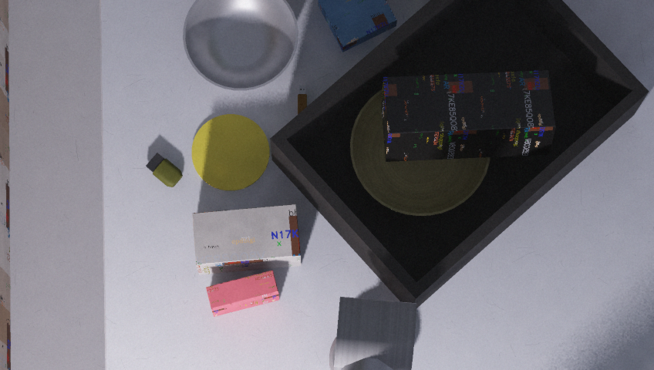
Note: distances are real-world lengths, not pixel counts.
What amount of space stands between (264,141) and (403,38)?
0.747ft

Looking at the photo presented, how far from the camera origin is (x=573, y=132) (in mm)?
2609

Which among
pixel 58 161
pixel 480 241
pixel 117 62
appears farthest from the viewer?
pixel 58 161

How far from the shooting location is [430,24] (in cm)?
256.7

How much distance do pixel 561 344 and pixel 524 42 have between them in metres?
0.39

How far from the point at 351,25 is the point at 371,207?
0.759 ft

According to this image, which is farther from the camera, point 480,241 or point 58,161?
point 58,161

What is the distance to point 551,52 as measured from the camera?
263.0 cm

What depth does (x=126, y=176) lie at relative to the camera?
8.520ft

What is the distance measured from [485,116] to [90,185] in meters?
1.06

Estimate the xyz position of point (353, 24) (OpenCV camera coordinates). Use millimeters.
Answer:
(34, -203, 2611)

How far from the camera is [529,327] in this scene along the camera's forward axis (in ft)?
8.40

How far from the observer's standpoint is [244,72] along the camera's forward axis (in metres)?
2.62

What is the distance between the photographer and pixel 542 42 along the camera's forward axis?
2.63 m

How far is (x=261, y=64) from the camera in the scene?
2.62 meters

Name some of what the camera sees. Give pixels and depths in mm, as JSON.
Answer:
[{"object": "bowl", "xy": [240, 41], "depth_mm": 2629}]

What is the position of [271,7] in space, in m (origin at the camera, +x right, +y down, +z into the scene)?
(-0.071, -0.225, 2.621)

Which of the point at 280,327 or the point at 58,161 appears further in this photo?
the point at 58,161
